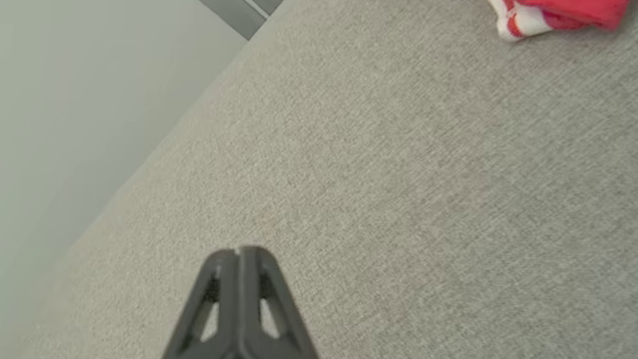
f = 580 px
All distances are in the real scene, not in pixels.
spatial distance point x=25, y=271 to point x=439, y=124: 86.2 cm
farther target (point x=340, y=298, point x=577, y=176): point x=340, y=298
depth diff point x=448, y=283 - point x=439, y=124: -3.9 cm
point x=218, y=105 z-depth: 42.1 cm
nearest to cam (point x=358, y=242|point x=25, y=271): point x=358, y=242
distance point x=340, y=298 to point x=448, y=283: 4.5 cm
